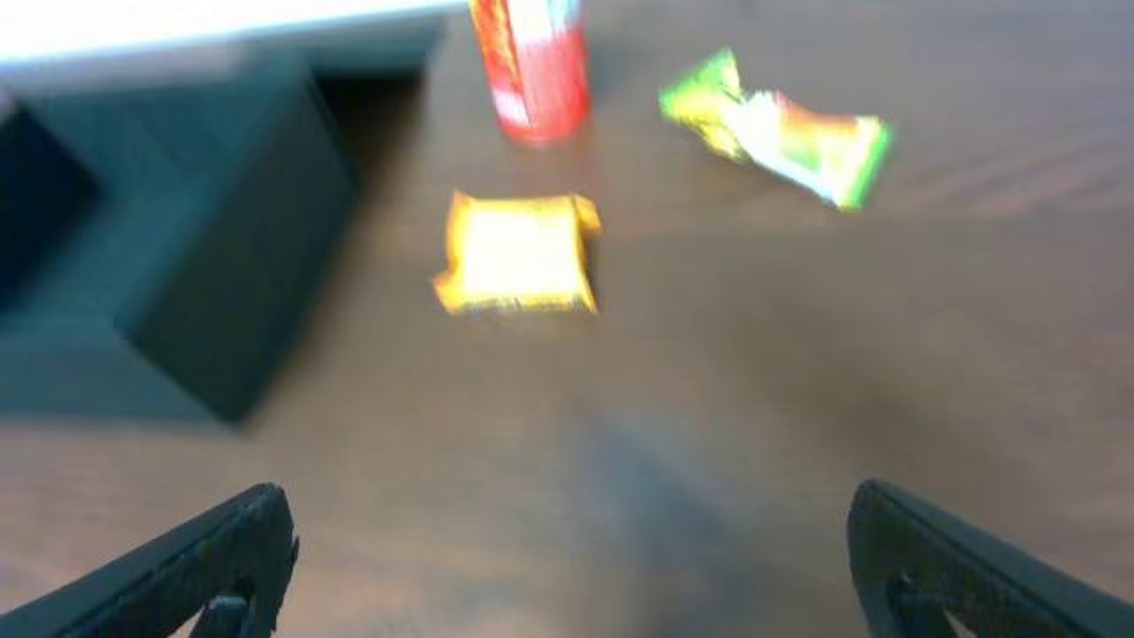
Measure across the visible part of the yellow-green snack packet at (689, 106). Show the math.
Actual span ~ 4.4 cm
Opposite edges: (661, 107), (736, 105)
Span in the image = sqrt((736 - 661)**2 + (107 - 105)**2) = 75 px
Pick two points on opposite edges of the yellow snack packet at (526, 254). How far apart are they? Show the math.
Actual span ~ 6.9 cm
Opposite edges: (450, 252), (584, 256)
Span in the image = sqrt((584 - 450)**2 + (256 - 252)**2) = 134 px
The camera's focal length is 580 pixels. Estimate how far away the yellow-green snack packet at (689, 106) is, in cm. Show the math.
Distance from the camera = focal length * actual span / span in the image = 580 * 4.4 / 75 = 34.0 cm
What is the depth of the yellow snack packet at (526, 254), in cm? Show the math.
Distance from the camera = focal length * actual span / span in the image = 580 * 6.9 / 134 = 29.9 cm
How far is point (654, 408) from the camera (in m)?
0.245
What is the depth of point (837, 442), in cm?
22.6
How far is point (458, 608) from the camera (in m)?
0.204
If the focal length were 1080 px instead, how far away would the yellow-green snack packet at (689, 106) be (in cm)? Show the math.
Distance from the camera = focal length * actual span / span in the image = 1080 * 4.4 / 75 = 63.4 cm
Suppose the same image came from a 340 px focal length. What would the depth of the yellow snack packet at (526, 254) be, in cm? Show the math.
Distance from the camera = focal length * actual span / span in the image = 340 * 6.9 / 134 = 17.5 cm
